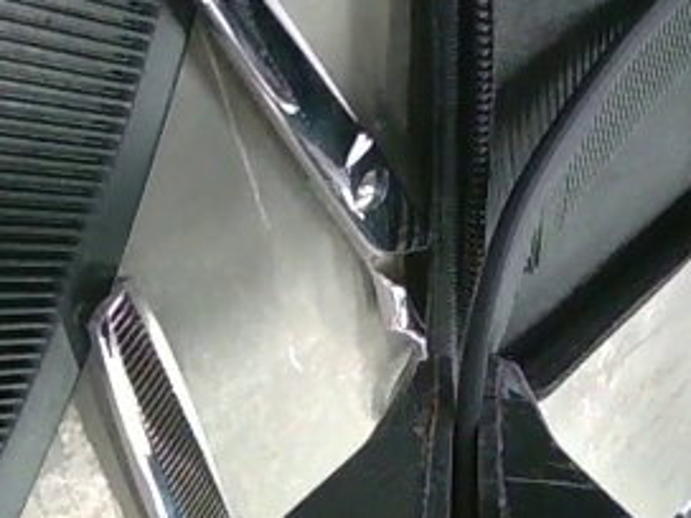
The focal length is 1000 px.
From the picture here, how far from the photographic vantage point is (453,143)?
0.155 metres

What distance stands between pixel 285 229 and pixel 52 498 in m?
0.051

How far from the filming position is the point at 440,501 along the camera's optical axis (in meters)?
0.092

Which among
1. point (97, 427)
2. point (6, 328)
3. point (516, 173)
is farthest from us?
point (516, 173)

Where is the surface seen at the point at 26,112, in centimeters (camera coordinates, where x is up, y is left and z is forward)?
(1.6, 3.5, 11.4)

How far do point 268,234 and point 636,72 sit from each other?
0.282ft

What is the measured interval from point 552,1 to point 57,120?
0.086 metres

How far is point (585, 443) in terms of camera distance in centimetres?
29.6

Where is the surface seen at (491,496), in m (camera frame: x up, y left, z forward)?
(-0.022, -0.014, 0.092)

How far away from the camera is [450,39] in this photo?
147 mm

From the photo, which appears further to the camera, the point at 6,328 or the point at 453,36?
the point at 453,36

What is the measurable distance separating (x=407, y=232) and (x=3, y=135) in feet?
0.226

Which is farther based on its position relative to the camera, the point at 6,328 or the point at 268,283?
the point at 268,283

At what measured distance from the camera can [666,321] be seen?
30.3cm

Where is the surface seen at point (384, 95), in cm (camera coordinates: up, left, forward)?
(2.6, -0.6, 15.7)

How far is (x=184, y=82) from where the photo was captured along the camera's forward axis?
5.05 inches

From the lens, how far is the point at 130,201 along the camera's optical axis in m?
0.129

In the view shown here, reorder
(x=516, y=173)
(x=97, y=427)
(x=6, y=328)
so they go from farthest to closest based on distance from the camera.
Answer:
(x=516, y=173) > (x=97, y=427) > (x=6, y=328)

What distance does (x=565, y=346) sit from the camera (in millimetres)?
213

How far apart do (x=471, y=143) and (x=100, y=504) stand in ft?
0.255

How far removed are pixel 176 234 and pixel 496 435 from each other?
5.4 cm

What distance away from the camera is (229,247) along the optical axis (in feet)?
0.483
